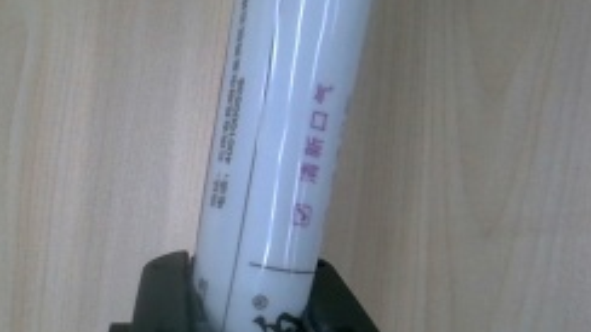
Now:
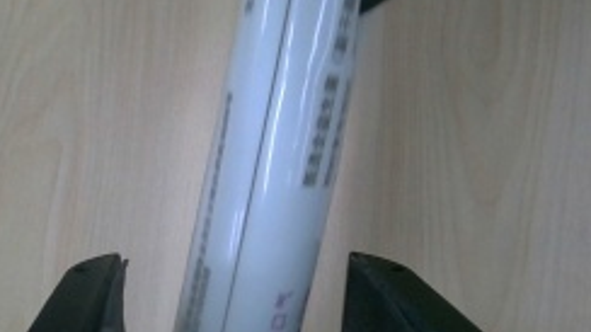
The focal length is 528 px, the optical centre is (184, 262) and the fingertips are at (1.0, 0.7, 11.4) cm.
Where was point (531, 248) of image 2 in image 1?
[541, 138]
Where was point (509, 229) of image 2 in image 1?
[518, 118]
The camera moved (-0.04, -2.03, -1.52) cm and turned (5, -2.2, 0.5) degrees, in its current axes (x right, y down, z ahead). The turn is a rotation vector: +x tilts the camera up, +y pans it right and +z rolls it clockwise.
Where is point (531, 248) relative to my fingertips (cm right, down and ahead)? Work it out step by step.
In image 1: (541, 138)
Lens distortion: small
Without the rotation = (541, 138) rotated by (-5, 2.2, -0.5) degrees = (564, 180)
Disparity in y = 180 − 248 = -68 px
Pixels from centre = 180 − 262 = -82 px
Depth = (focal length × move down − pixels from centre × move ahead) ÷ disparity = (528 × (-2.03) − (-82) × (-1.52)) ÷ (-68) = (-1071.84 − 124.64) ÷ (-68) = -1196.48 ÷ (-68) = 17.6 cm
Right of the camera = (x − centre x) × depth ÷ focal length = (531 − 184) × 17.6 ÷ 528 = 11.6 cm
Down from the camera = (y − centre y) × depth ÷ focal length = (248 − 262) × 17.6 ÷ 528 = -0.5 cm
Offset = (right, down, depth) − fingertips = (11.6, -0.5, 17.6) − (1.0, 0.7, 11.4) = (10.6, -1.2, 6.2) cm
Would the fingertips close on that exact spot? no
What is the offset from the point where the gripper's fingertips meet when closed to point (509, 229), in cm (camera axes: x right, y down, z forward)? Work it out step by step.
In image 1: (518, 118)
Lens distortion: small
Without the rotation = (518, 118) rotated by (-5, 2.2, -0.5) degrees = (539, 161)
Disparity in y = 161 − 229 = -68 px
Pixels from centre = 161 − 262 = -101 px
Depth = (focal length × move down − pixels from centre × move ahead) ÷ disparity = (528 × (-2.03) − (-101) × (-1.52)) ÷ (-68) = (-1071.84 − 153.52) ÷ (-68) = -1225.36 ÷ (-68) = 18.0 cm
Right of the camera = (x − centre x) × depth ÷ focal length = (509 − 184) × 18.0 ÷ 528 = 11.1 cm
Down from the camera = (y − centre y) × depth ÷ focal length = (229 − 262) × 18.0 ÷ 528 = -1.1 cm
Offset = (right, down, depth) − fingertips = (11.1, -1.1, 18.0) − (1.0, 0.7, 11.4) = (10.1, -1.8, 6.6) cm
Would the fingertips close on that exact spot? no
